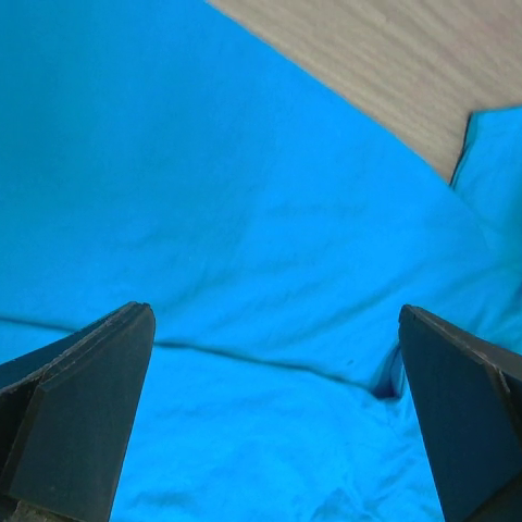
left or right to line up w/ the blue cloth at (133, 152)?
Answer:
left
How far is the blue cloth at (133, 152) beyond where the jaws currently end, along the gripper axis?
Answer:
4.4 inches
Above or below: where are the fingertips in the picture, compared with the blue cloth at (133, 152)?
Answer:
below
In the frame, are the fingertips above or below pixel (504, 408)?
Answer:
above
